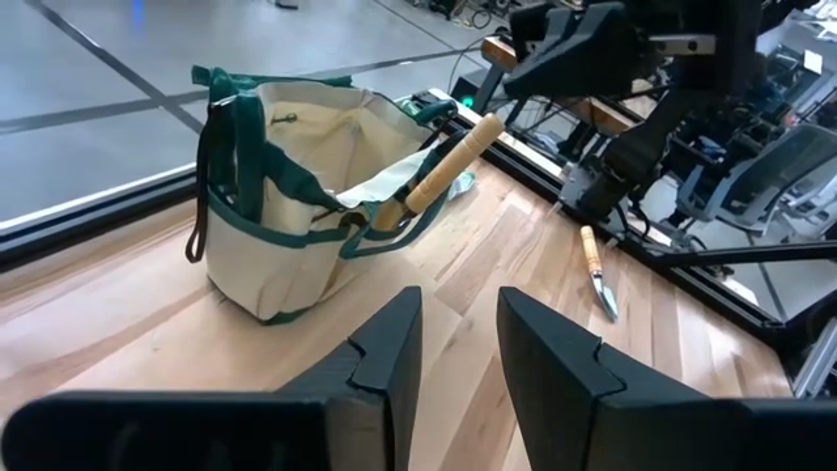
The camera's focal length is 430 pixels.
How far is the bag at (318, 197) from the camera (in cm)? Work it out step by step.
True size: about 19.8 cm
Opposite edges: (310, 306), (328, 82)
Size in pixels = sqrt((328 - 310)^2 + (306 - 82)^2) = 225 px
Distance from the camera = focal length * true size / size in pixels = 430 * 19.8 / 225 = 37.8 cm
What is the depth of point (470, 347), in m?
0.423
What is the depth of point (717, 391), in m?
0.540
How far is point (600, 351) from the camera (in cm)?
7.0
